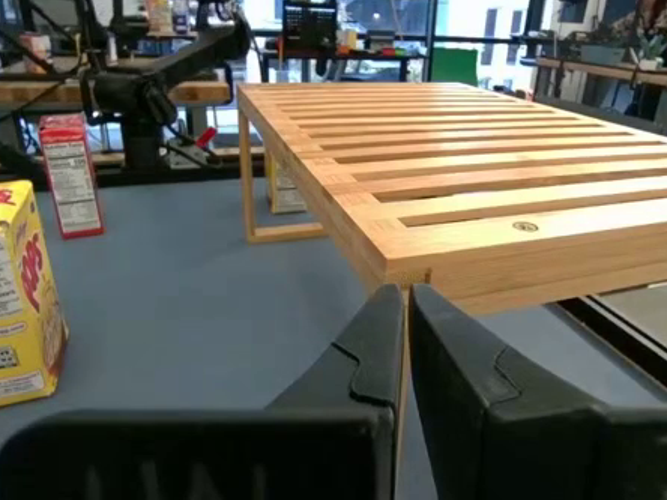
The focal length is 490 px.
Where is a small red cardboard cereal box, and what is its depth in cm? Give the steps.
Location: (68, 162)
Opposite edges: (59, 116), (83, 237)
Size in the image = sqrt((83 - 59)^2 + (237 - 116)^2) = 123 px
Physical size ≈ 13.5 cm
Depth = focal length * physical size / size in the image = 490 * 13.5 / 123 = 53.8 cm
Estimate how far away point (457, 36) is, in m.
3.79
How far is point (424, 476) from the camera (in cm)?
25.8
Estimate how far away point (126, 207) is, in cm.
63.4
